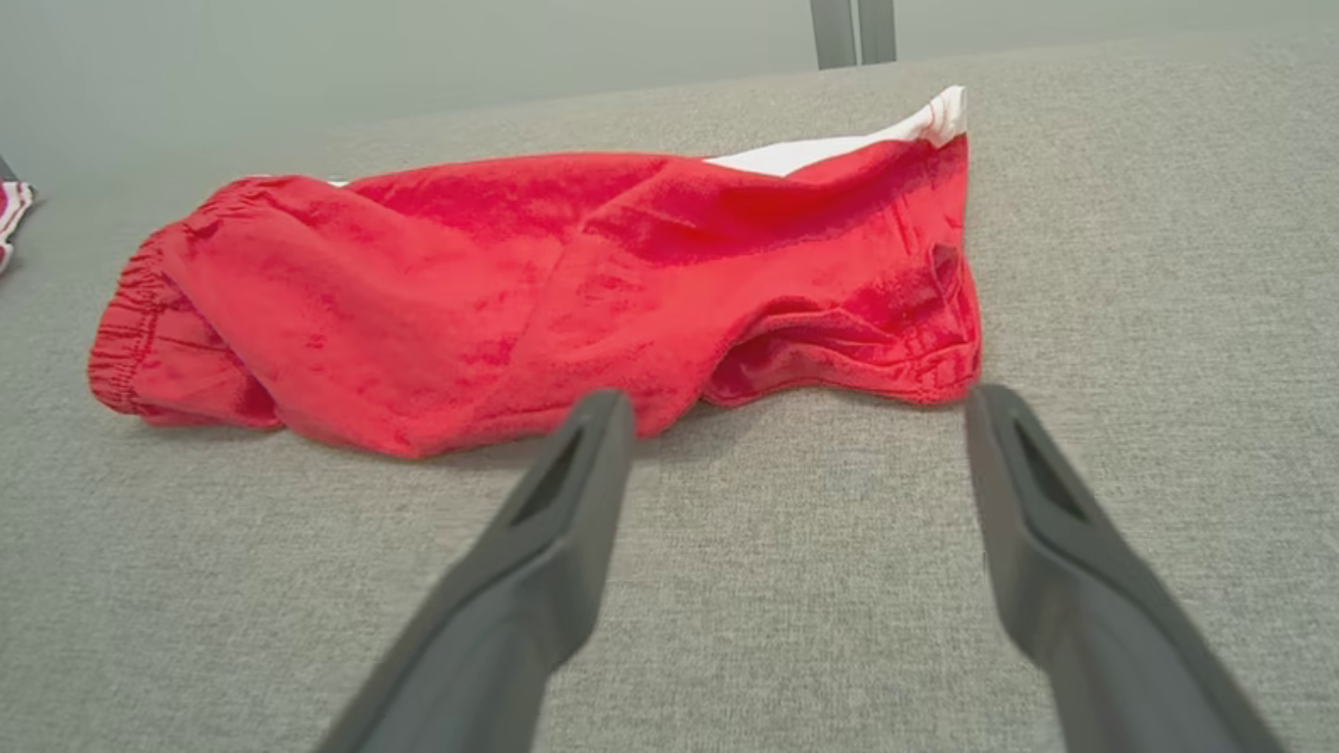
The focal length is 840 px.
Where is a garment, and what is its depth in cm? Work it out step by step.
Position in the image: (546, 281)
Edges: (95, 342), (965, 244)
Size in pixels = √((965 − 95)² + (342 − 244)²) = 876 px
Real size ≈ 30.4 cm
Distance from the camera = focal length × real size / size in pixels = 840 × 30.4 / 876 = 29.2 cm
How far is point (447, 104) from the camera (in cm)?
86.6
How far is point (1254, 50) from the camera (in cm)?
42.3
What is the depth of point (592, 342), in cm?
24.9
